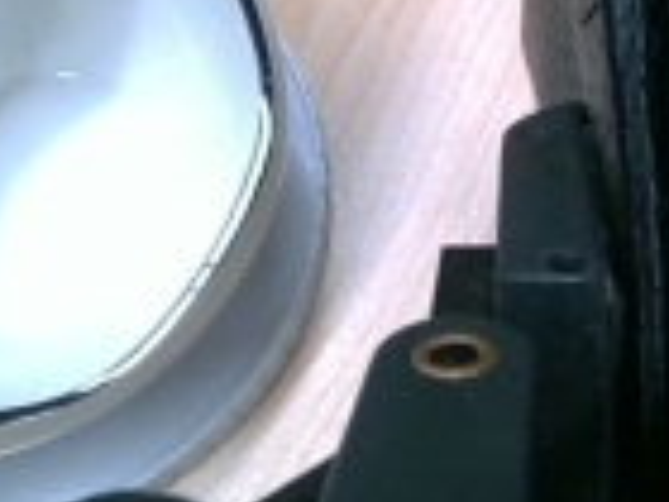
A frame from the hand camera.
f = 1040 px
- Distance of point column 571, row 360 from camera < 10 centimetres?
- yes
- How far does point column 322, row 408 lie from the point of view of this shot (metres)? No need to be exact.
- 0.28 metres
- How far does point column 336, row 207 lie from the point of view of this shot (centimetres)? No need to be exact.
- 29 centimetres
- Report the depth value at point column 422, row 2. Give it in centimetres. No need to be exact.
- 31 centimetres
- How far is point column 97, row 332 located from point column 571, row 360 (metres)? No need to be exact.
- 0.21 metres
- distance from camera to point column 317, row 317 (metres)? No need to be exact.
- 0.29 metres
